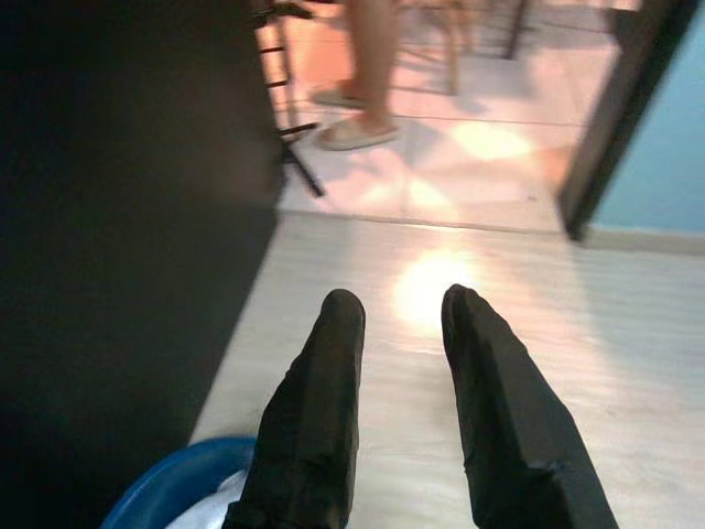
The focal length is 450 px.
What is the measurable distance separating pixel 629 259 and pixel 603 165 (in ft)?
0.840

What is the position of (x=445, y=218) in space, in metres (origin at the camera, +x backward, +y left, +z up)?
(-1.187, -0.233, 0.119)

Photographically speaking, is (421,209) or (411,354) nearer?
(411,354)

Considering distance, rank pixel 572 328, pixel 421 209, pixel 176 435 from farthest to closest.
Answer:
pixel 421 209 > pixel 572 328 > pixel 176 435

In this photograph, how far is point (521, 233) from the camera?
1140 mm

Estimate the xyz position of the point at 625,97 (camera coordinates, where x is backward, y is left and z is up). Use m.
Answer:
(-0.870, -0.523, 0.325)

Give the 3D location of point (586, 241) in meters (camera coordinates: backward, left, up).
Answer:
(-1.084, -0.556, 0.053)

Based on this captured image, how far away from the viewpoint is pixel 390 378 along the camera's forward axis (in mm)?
905

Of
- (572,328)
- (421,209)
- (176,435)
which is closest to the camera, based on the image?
(176,435)

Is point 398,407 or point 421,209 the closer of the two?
point 398,407

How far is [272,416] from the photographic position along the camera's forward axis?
75 mm

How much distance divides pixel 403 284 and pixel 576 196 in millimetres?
471

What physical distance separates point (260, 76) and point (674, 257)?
3.448 feet

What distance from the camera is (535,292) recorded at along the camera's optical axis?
1.014 meters

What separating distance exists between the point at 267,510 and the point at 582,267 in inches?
43.99

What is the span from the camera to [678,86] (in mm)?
808

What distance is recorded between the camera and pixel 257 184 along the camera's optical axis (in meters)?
1.023

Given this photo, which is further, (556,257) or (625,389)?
(556,257)

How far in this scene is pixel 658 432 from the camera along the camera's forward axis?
811 millimetres

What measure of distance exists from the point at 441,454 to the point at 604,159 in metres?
0.695

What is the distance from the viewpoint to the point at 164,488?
59.4 cm

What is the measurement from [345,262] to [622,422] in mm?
657

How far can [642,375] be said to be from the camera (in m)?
0.879
